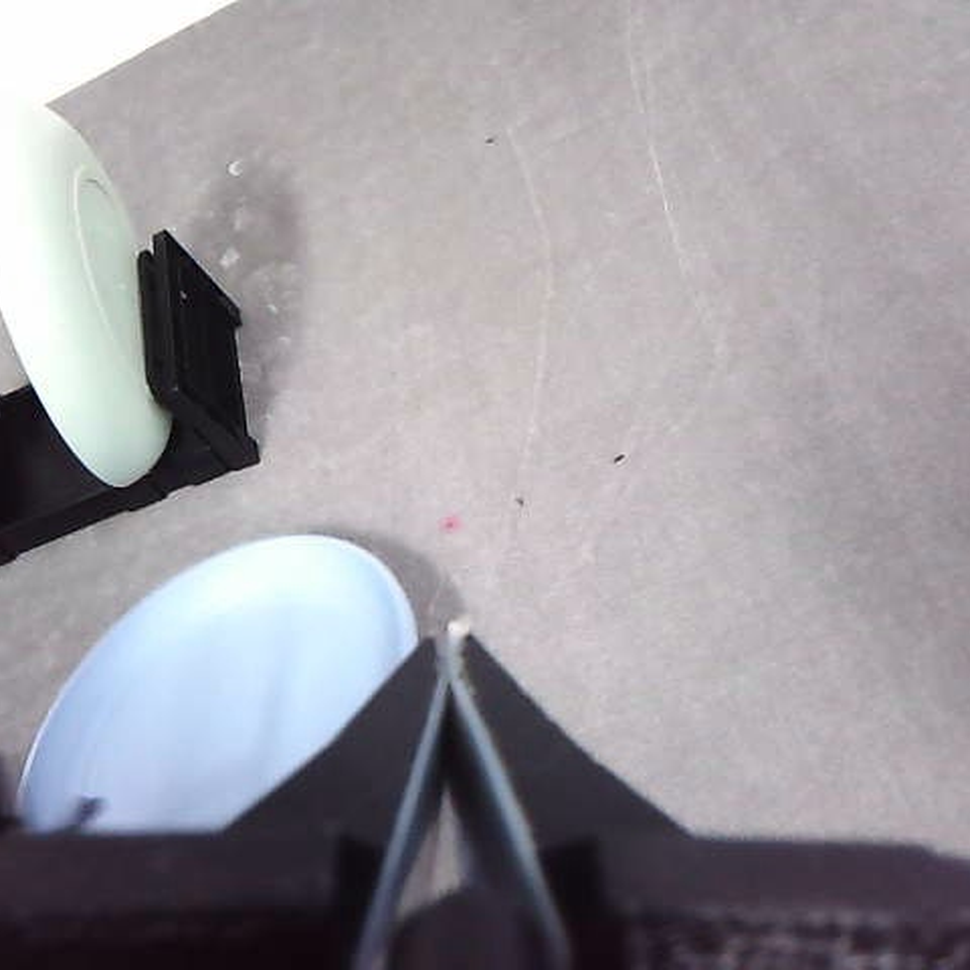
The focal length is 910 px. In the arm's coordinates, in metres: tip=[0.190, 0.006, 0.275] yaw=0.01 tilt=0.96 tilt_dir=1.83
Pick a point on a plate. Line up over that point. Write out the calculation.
Plate: at (215, 698)
Going straight down, the gripper lands at: (670, 894)
Gap right in the image ≈ -0.214 m
Gap up in the image ≈ 0.095 m
Image right, in the arm's axes = (cos(yaw), sin(yaw)) = (cos(0.01), sin(0.01)) = (1.000, 0.010)
Image up, in the arm's axes = (-sin(yaw), cos(yaw)) = (-0.010, 1.000)
Move = gap right · image right + gap up · image up = -0.214 · (1.000, 0.010) + 0.095 · (-0.010, 1.000) = (-0.215, 0.093) m
New position = tip + move = (0.190, 0.006) + (-0.215, 0.093) = (-0.025, 0.099) m
Length of the move = √((-0.215)² + 0.093²) = 0.234 m
Lined up to begin with (within 0.02 m)? 0.234 ≥ 0.02, so no
